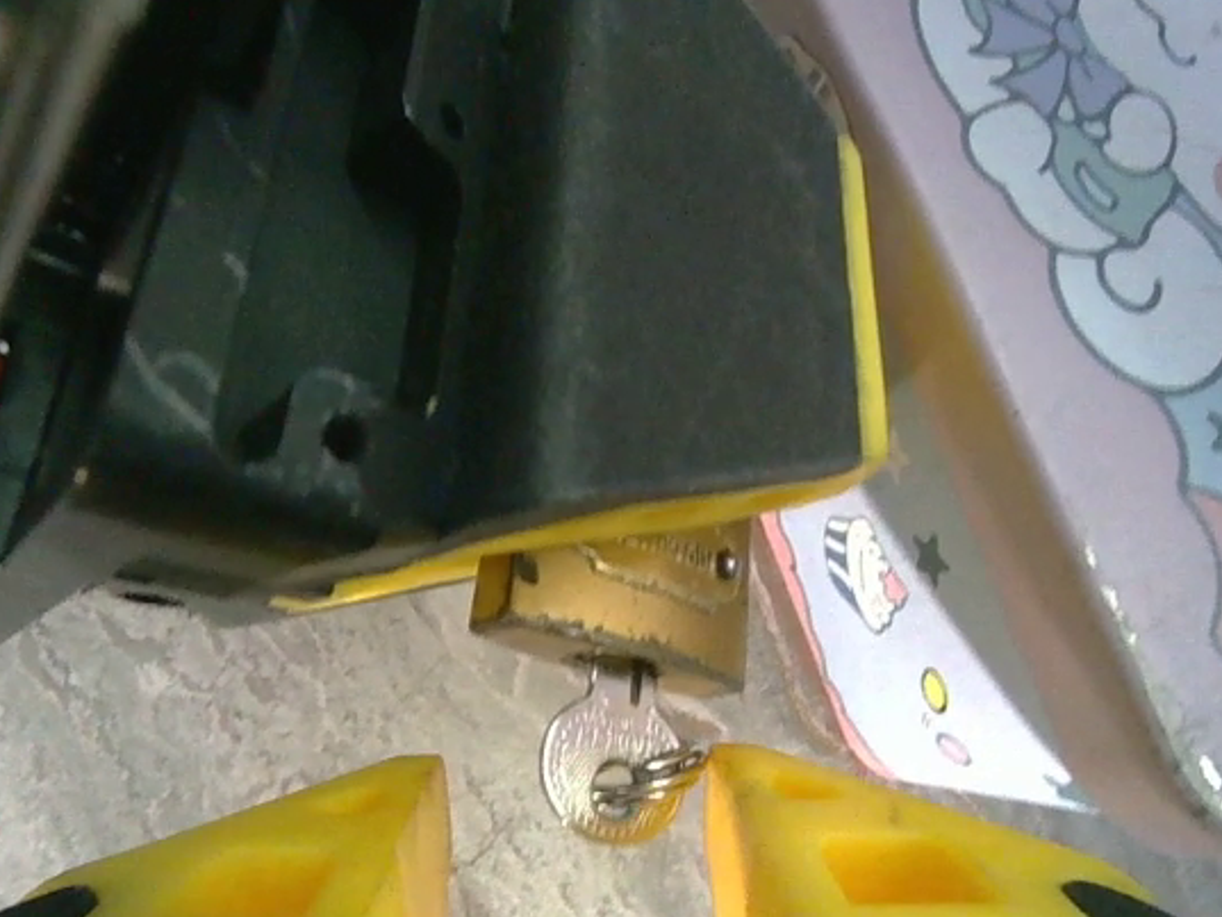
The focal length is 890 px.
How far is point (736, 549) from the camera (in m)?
0.096
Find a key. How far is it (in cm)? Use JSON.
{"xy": [620, 765], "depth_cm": 8.6}
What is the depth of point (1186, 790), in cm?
7.2
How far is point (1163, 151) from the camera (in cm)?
9.4
